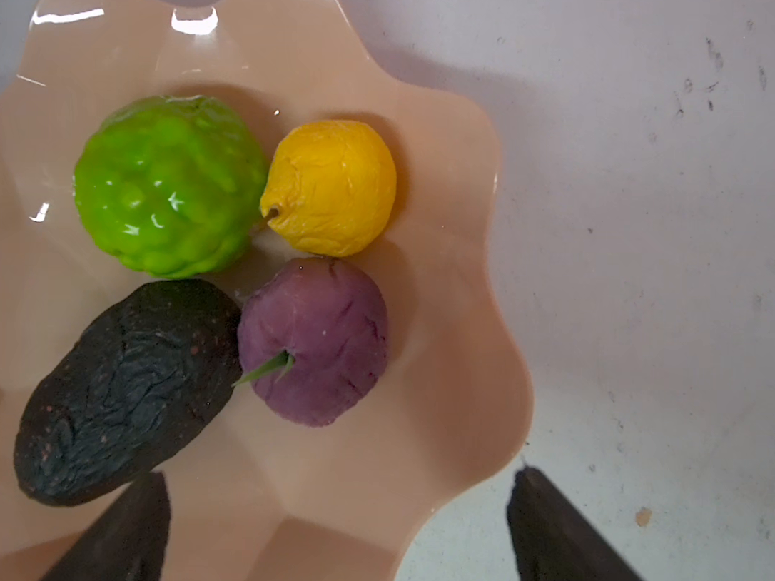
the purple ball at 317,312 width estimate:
0.056 m
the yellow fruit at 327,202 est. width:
0.049 m
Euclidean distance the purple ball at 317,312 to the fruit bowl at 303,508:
0.075 m
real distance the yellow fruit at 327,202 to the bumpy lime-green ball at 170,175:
0.055 m
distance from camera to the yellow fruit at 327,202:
0.171 m
